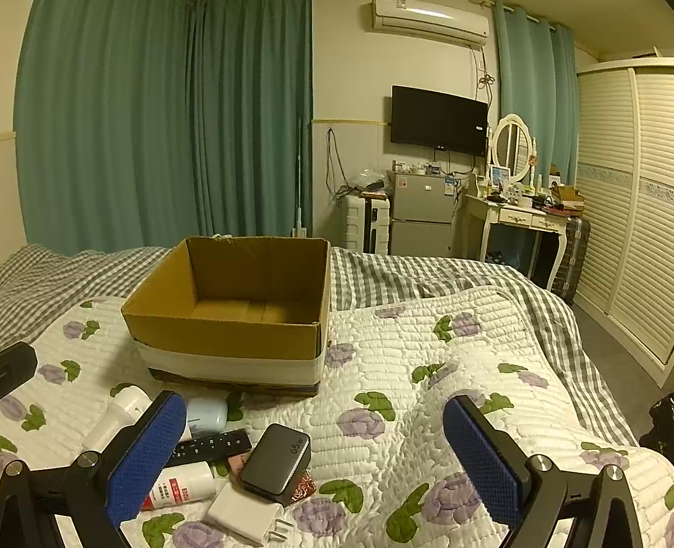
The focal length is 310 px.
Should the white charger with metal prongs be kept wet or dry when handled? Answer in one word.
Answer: Dry
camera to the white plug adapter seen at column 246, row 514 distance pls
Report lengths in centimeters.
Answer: 17.9
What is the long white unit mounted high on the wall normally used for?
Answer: Cooling or heating the room
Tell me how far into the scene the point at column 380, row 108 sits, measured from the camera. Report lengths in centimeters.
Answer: 196.9
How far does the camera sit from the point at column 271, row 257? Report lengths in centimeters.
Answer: 43.8
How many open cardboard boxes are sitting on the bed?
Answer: One
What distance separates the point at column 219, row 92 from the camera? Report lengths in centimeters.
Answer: 194.7
